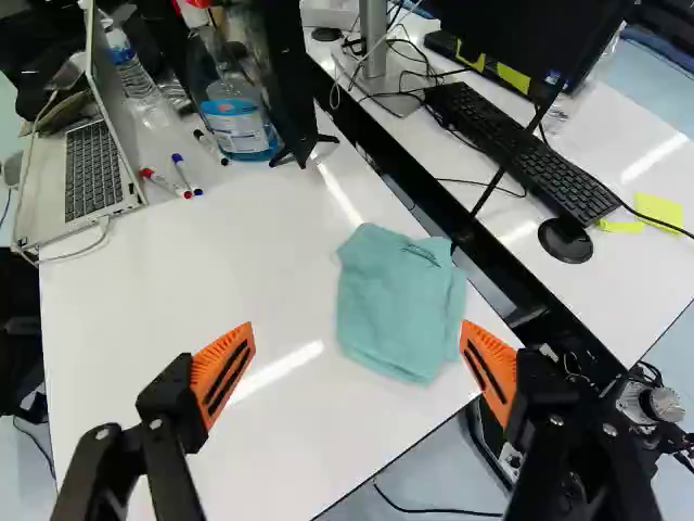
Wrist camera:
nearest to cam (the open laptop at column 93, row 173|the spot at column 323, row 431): spot at column 323, row 431
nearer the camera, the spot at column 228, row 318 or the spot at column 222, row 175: spot at column 228, row 318
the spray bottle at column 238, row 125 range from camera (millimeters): 452
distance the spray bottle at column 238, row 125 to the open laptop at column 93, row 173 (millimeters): 310
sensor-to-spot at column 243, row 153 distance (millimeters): 502
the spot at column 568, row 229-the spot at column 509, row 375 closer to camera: spot at column 509, row 375
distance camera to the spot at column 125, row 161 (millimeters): 392
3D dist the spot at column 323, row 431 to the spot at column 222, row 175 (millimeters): 483
